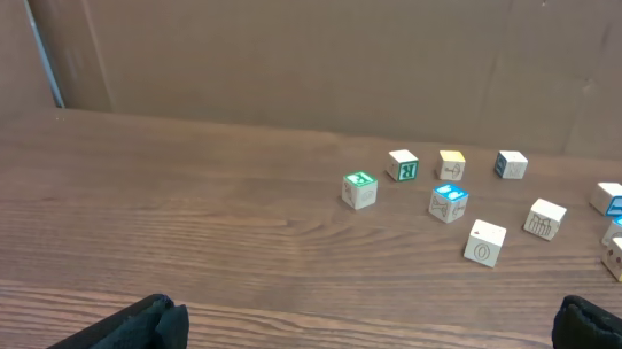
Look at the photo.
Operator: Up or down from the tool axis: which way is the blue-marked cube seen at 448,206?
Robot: Move down.
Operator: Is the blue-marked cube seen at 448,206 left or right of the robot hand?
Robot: I'm going with right.
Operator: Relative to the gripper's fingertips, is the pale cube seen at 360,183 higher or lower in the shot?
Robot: In the shot, the pale cube seen at 360,183 appears higher than the gripper's fingertips.
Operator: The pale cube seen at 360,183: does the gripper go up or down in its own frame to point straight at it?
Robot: Move the gripper down.
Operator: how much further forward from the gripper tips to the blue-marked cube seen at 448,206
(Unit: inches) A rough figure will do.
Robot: 11 inches or so.
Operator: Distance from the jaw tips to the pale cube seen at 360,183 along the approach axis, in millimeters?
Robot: I'd say 311 millimeters.
